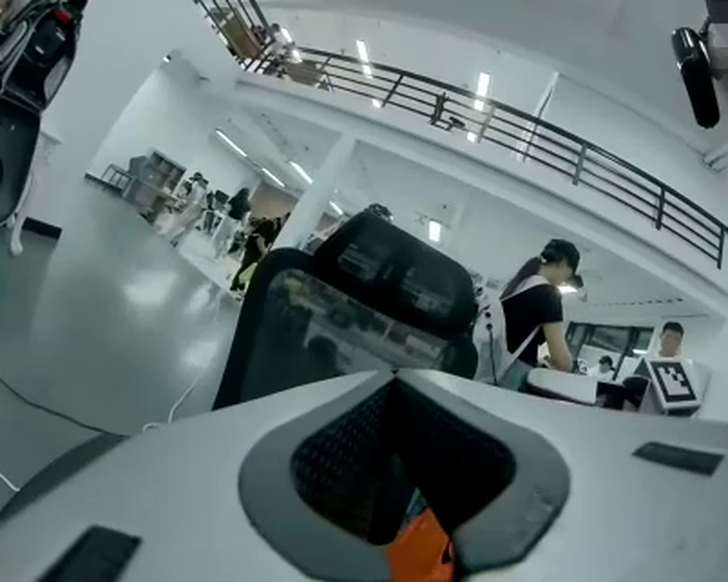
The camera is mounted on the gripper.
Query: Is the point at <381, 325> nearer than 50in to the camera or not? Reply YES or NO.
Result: YES.
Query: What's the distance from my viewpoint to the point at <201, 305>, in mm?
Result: Somewhere near 2620mm.
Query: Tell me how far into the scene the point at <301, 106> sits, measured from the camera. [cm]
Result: Roughly 297.1cm from the viewpoint.
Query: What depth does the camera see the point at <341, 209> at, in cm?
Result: Maybe 522.7cm.
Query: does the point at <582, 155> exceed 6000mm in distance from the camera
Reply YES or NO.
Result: NO.
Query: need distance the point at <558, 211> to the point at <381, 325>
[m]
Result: ~2.740m
